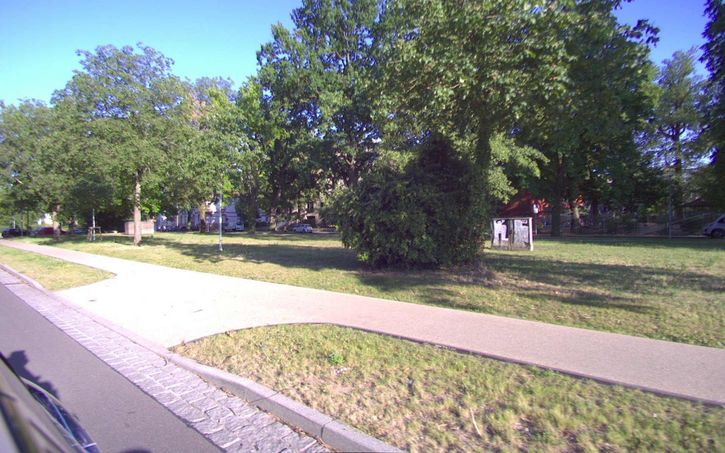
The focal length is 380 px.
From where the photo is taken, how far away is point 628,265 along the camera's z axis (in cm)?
1018

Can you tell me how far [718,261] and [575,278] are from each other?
19.1 feet

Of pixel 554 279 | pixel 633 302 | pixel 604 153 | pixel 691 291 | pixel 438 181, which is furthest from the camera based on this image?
pixel 604 153

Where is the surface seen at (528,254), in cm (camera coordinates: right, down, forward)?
(598, 99, 1315)

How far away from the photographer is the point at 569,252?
1343 cm

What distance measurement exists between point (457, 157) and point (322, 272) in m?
4.67

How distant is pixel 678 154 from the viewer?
53949 mm

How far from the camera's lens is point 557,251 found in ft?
44.4

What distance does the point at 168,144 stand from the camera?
23609mm

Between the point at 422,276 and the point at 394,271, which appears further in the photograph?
the point at 394,271

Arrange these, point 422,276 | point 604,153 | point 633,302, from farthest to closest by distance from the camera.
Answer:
point 604,153 → point 422,276 → point 633,302

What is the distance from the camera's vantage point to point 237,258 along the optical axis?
13.9 metres

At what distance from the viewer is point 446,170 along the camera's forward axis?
33.6 ft

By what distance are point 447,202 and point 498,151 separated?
9601mm

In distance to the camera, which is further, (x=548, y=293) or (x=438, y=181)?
(x=438, y=181)

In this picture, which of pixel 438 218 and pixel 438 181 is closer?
pixel 438 218

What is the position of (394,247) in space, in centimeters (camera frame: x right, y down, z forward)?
(89, 50, 900)

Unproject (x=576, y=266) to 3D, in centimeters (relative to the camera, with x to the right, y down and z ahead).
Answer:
(577, 105, 992)

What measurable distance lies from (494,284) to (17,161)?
37867mm

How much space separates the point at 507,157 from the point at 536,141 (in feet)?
27.5

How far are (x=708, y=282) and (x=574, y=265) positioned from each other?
2815 mm

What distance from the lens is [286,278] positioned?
9.59m

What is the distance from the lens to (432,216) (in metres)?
8.81
